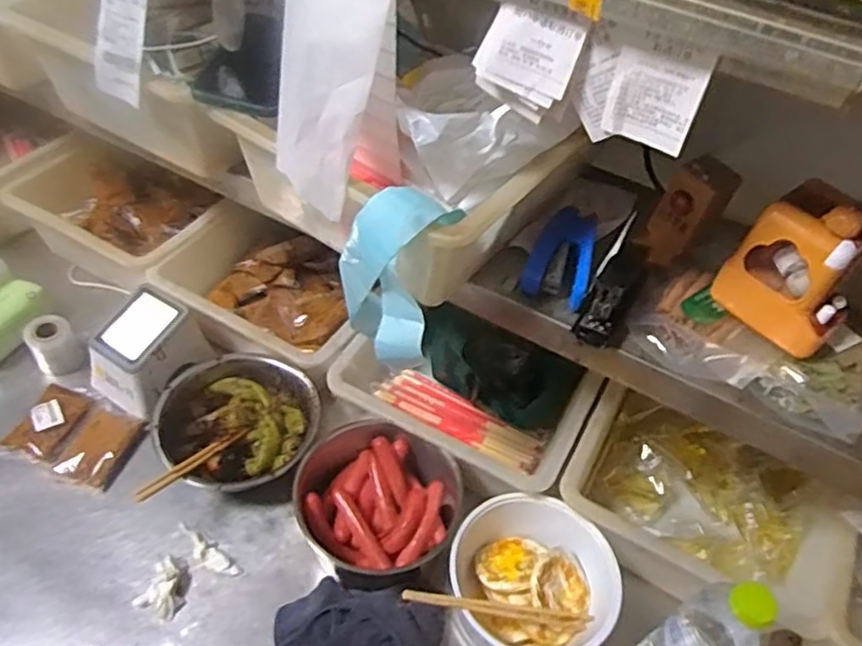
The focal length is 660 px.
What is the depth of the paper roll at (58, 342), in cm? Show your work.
Opposite edges: (38, 316), (71, 373)
Actual size ≈ 8.4 cm
Apparent size = √((71 − 38)² + (373 − 316)²) = 66 px
Distance = focal length × actual size / apparent size = 660 × 8.4 / 66 = 84.0 cm
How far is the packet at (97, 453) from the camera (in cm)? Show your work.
Opposite edges: (124, 414), (73, 484)
Actual size ≈ 10.3 cm
Apparent size = √((124 − 73)² + (484 − 414)²) = 87 px
Distance = focal length × actual size / apparent size = 660 × 10.3 / 87 = 78.1 cm
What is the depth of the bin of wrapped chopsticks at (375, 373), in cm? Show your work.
Opposite edges: (326, 383), (585, 423)
Actual size ≈ 32.1 cm
Apparent size = √((585 − 326)² + (423 − 383)²) = 262 px
Distance = focal length × actual size / apparent size = 660 × 32.1 / 262 = 80.9 cm
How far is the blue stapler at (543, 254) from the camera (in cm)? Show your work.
Opposite edges: (568, 206), (536, 295)
Actual size ≈ 8.8 cm
Apparent size = √((568 − 536)² + (295 − 206)²) = 95 px
Distance = focal length × actual size / apparent size = 660 × 8.8 / 95 = 61.1 cm
